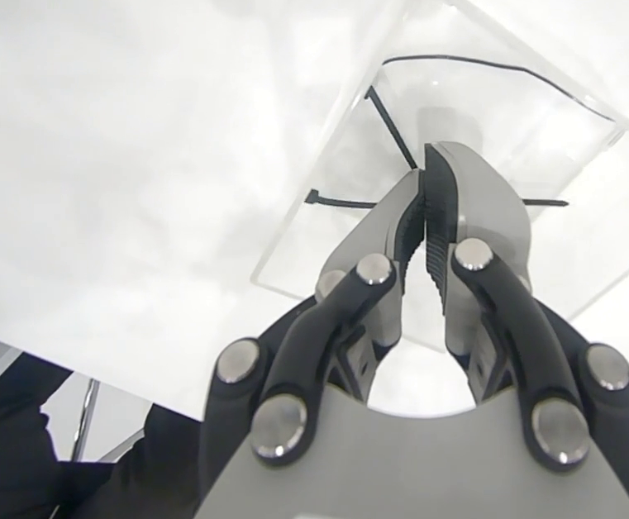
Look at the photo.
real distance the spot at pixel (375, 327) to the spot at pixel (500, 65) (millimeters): 85
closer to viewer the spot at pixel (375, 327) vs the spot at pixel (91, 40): spot at pixel (375, 327)
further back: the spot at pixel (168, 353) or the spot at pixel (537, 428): spot at pixel (168, 353)
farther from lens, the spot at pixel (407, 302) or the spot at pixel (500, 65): spot at pixel (407, 302)
